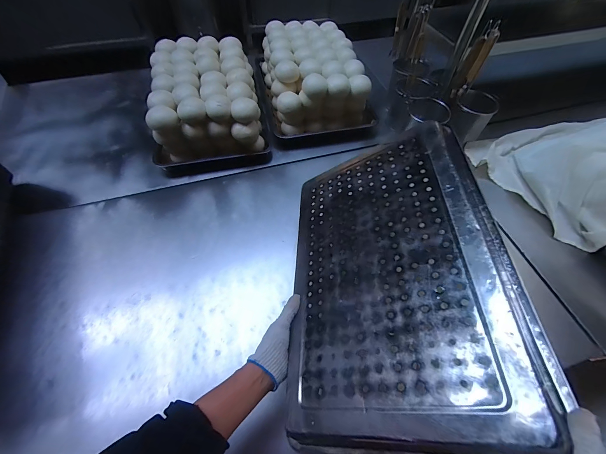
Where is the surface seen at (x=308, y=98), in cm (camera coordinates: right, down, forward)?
(1.8, -45.0, 97.4)

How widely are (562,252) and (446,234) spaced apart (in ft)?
2.221

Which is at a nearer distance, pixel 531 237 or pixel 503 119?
pixel 531 237

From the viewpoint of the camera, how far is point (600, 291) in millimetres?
770

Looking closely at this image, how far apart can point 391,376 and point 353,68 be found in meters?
0.981

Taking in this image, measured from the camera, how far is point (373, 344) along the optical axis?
1.340 ft

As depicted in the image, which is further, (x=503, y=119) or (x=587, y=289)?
(x=503, y=119)

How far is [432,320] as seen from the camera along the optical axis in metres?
0.378

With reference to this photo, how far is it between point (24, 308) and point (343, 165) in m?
0.868

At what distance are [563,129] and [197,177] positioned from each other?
1371 millimetres

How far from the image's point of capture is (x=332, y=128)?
1.053m

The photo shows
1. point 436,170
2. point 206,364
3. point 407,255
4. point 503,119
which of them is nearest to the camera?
point 407,255

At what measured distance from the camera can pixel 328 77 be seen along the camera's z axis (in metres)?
0.951

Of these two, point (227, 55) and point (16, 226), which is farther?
point (227, 55)

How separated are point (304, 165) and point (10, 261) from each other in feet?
2.881

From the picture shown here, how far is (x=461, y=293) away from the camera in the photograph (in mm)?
375

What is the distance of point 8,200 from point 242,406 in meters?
1.118

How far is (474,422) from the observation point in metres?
0.305

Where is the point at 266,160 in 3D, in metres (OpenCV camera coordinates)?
(-0.134, -0.243, 1.009)

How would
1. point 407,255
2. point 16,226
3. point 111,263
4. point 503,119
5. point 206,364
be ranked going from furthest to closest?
point 503,119
point 16,226
point 111,263
point 206,364
point 407,255

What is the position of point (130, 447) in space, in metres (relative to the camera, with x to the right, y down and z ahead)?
(-0.221, 0.283, 0.357)

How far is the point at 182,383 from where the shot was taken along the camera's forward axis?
605mm

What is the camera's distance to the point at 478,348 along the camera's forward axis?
33.7 centimetres
